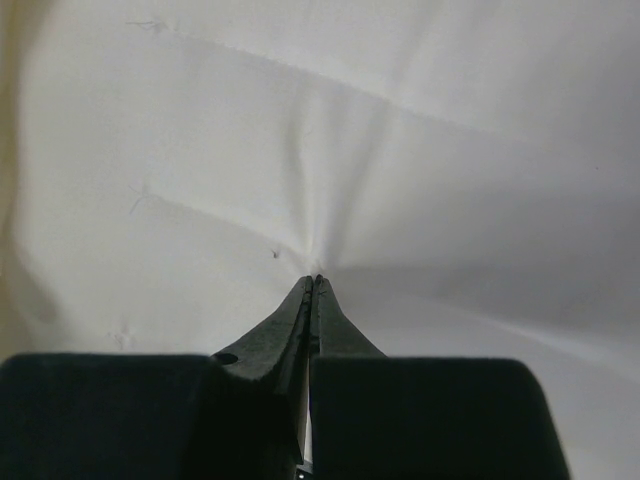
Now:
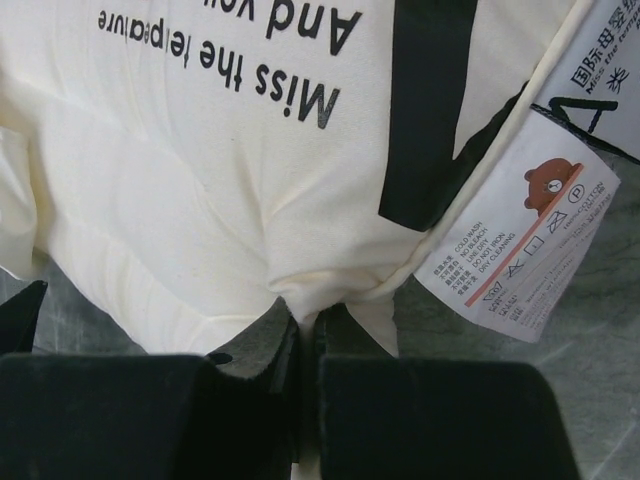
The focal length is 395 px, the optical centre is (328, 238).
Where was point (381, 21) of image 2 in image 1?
out of view
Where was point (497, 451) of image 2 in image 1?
on the gripper
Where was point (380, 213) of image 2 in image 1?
out of view
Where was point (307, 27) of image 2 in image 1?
out of view
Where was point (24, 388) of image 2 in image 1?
on the gripper
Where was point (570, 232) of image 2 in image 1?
out of view
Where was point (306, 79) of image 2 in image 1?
out of view
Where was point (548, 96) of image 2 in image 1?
out of view
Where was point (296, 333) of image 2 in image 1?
on the gripper
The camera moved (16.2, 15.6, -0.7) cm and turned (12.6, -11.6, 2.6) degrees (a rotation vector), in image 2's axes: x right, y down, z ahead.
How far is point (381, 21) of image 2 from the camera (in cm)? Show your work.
Match in image 1: out of view, so can't triangulate
Depth by eye ≈ 9.5 cm
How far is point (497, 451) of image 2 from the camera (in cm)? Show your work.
Match in image 1: it moves with the camera, so can't triangulate
Depth by eye ≈ 2.9 cm
